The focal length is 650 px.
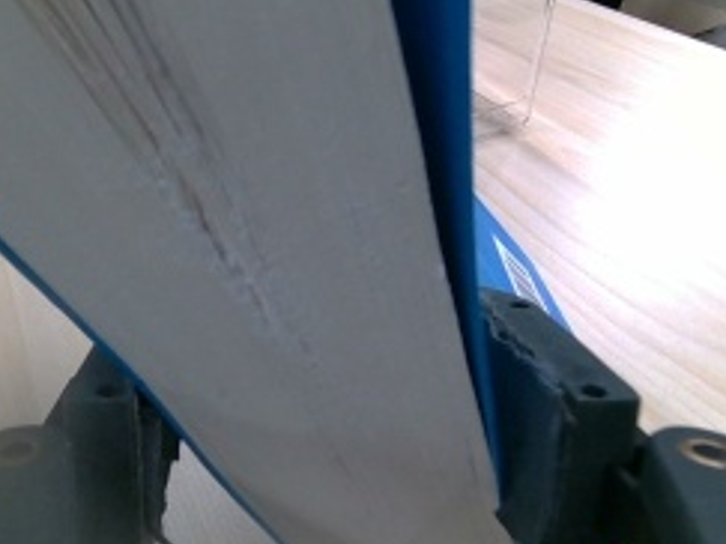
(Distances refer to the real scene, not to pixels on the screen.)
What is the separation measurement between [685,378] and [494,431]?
0.696 ft

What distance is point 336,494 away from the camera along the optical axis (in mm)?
90

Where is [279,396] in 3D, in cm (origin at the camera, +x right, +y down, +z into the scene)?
(-1.0, 1.5, 7.8)

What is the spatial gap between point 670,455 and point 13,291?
0.308 meters

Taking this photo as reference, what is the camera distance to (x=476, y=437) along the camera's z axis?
8.3 cm

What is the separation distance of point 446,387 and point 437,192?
0.025 m

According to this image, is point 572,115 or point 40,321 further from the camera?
point 572,115

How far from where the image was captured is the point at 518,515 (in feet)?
0.284

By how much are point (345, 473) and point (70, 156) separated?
5.4 cm

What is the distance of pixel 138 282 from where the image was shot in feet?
0.222

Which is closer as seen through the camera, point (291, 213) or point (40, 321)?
point (291, 213)

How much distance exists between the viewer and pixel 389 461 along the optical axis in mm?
86

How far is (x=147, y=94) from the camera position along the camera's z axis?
56 millimetres

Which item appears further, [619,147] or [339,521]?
[619,147]

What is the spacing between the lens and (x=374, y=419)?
3.18 inches

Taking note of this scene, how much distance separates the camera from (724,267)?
31.9 cm

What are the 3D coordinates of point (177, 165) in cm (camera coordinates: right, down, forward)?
(-1.8, -1.0, 6.0)

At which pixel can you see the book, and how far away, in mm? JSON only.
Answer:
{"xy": [228, 192], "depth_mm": 62}
